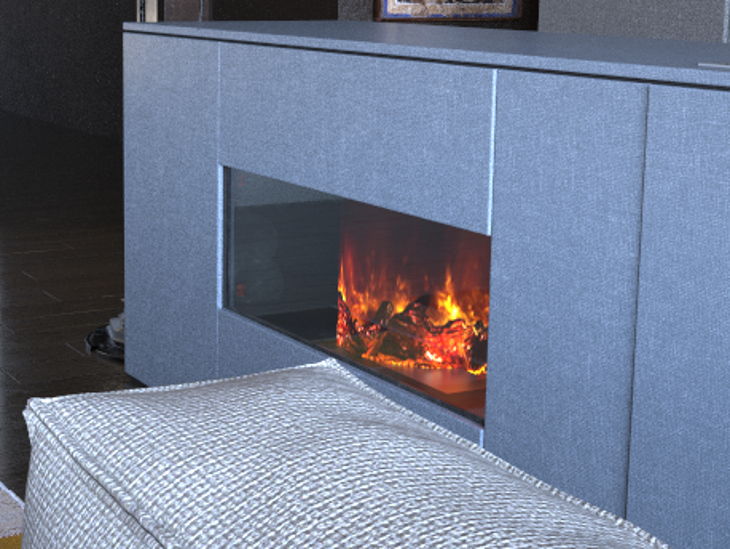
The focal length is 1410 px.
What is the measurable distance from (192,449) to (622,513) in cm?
115

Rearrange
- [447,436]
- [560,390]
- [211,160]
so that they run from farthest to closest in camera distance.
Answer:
[211,160], [560,390], [447,436]

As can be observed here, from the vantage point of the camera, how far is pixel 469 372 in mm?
2219

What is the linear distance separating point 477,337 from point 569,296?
0.25 m

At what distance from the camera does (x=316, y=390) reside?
1.01 m

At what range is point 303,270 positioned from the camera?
262 centimetres

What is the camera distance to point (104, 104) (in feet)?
26.8

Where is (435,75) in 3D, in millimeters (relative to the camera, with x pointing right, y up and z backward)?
(109, 307, -2185)

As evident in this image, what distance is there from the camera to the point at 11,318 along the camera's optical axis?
3884mm

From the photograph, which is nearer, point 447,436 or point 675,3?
point 447,436

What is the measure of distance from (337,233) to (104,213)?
10.7 ft

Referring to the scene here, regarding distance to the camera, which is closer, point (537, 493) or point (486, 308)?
point (537, 493)

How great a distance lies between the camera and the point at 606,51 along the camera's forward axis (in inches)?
83.8

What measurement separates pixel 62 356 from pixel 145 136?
70 centimetres

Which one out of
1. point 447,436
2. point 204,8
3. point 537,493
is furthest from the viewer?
point 204,8

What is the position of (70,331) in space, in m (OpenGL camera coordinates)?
(-0.79, -0.15, -3.76)

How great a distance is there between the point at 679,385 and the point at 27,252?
3.36 metres

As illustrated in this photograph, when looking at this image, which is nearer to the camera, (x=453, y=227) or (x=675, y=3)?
(x=453, y=227)

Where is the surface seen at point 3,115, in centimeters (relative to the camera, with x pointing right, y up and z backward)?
(-243, 107, -934)

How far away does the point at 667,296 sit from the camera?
1820 mm

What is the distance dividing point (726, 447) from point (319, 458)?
102cm

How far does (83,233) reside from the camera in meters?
5.16

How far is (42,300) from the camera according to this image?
4.10m
